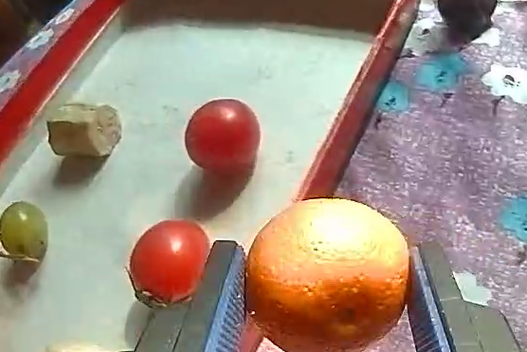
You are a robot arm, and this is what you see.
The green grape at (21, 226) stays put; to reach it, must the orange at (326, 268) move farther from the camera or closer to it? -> farther
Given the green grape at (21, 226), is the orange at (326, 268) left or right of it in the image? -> right
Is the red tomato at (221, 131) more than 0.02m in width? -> yes
